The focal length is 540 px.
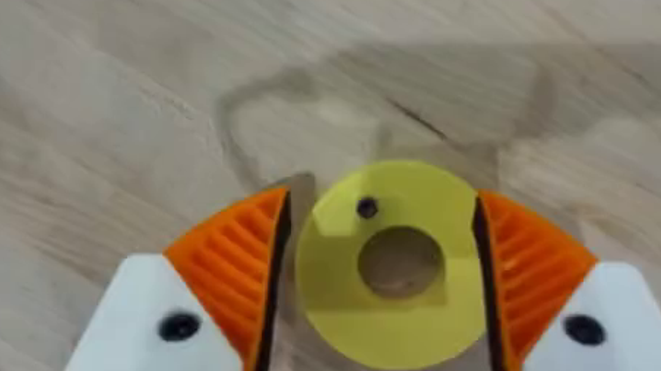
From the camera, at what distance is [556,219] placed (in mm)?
235

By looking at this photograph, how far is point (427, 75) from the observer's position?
0.232 meters

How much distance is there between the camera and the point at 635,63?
226 mm

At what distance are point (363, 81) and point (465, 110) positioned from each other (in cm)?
4.7

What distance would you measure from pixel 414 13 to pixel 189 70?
3.96 inches

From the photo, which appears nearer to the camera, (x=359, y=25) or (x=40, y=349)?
(x=359, y=25)

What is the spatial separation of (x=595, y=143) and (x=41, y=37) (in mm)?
246

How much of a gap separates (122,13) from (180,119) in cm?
5.1

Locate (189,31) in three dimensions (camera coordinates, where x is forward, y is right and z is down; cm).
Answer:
(23.5, -6.0, -6.7)

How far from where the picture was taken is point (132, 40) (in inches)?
9.33

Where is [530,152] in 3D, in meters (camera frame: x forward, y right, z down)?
(0.233, 0.089, -0.015)

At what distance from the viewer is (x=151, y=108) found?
0.240 metres

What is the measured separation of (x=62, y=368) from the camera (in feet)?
0.834

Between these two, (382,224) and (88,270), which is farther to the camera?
(88,270)

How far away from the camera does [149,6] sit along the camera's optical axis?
0.771ft

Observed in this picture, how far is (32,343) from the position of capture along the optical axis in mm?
253

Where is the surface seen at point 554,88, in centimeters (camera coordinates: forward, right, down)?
(22.9, 9.9, -4.3)

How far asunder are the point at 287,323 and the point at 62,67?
14.9 cm

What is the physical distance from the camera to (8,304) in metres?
0.252

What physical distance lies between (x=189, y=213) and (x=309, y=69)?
8.3 cm
